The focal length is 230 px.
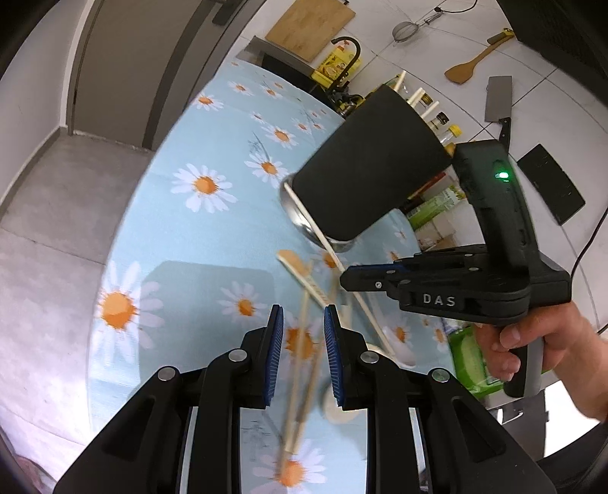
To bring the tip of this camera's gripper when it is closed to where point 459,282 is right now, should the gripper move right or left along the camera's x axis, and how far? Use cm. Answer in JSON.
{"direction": "right", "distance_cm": 8.7}

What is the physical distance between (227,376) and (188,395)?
18 millimetres

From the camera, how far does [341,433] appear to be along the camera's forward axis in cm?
15.0

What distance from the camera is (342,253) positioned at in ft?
0.902

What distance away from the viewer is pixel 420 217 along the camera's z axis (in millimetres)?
464

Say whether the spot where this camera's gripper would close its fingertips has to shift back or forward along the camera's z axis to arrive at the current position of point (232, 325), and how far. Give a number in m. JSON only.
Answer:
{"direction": "forward", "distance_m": 0.020}

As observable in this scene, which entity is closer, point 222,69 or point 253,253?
point 253,253

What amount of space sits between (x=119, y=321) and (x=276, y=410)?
0.116 m

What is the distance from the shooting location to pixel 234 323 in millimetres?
152

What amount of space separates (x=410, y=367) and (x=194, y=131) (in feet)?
1.256

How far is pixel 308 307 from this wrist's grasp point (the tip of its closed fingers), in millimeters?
71

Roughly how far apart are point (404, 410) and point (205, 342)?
12.2cm

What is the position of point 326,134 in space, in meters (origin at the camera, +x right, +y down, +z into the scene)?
(0.047, -0.267, 0.476)

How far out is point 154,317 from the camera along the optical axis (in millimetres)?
119

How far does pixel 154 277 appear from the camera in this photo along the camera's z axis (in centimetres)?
13.0

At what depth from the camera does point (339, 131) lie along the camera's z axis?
0.208 meters

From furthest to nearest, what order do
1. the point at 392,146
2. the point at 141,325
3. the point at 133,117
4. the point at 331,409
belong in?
1. the point at 133,117
2. the point at 392,146
3. the point at 331,409
4. the point at 141,325

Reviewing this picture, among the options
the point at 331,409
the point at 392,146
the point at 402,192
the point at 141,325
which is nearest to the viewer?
the point at 141,325

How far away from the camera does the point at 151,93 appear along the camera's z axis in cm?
82.6

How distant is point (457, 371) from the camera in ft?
1.031

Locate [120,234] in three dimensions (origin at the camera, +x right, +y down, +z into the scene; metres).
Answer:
(-0.129, -0.014, 0.125)

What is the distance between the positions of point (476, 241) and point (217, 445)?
52.9cm

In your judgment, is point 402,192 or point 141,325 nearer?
point 141,325

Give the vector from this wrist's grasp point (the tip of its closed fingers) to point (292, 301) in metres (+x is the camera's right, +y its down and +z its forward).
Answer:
(-0.010, 0.004, 0.064)

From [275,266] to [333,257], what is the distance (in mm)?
77

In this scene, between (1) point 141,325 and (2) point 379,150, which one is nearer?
(1) point 141,325

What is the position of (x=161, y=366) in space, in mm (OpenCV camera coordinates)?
(-84, 65, 107)
